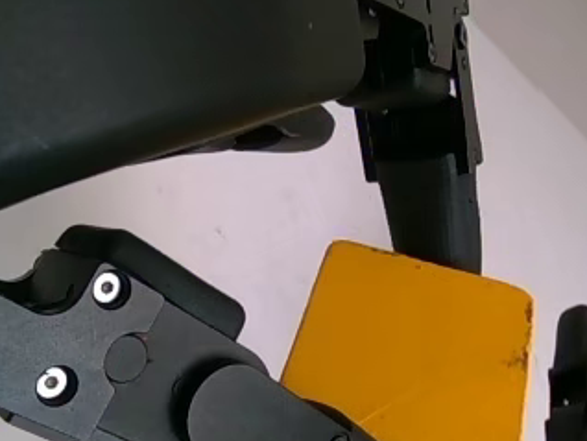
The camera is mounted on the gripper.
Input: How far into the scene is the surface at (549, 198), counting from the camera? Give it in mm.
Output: 623 mm
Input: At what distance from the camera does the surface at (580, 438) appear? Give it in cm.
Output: 29.4 cm
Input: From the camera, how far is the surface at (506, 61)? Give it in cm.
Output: 65.7 cm
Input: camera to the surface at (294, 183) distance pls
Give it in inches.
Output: 14.8 in
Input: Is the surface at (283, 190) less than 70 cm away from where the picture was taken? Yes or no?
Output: yes
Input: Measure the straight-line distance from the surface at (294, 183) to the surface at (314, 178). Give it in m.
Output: 0.018 m
